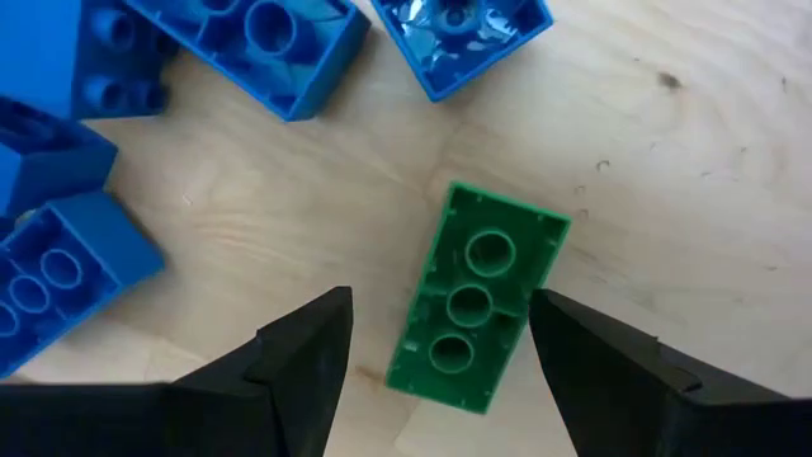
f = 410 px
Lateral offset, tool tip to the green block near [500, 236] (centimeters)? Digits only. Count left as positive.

-1.3

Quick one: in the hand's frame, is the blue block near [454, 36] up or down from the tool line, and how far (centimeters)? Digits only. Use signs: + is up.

6.4

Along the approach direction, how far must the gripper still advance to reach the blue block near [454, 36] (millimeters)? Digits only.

9

